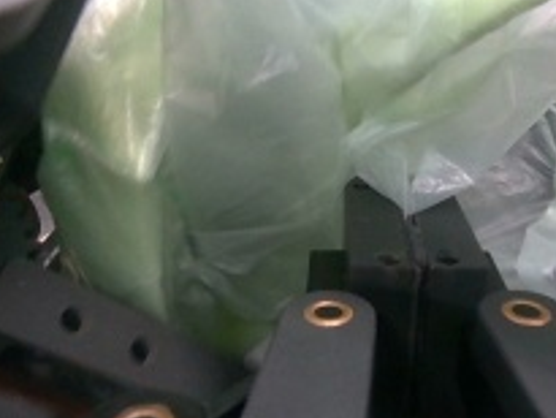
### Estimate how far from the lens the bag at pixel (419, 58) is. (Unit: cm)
Its depth is about 8.9 cm.

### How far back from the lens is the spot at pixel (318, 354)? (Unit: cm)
Estimated at 6.9 cm.

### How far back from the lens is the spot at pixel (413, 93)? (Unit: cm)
It's 9.6 cm away.

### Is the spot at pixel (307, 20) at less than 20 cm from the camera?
Yep.

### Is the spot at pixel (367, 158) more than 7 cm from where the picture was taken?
Yep.

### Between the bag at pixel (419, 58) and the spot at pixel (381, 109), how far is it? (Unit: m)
Looks like 0.013 m.

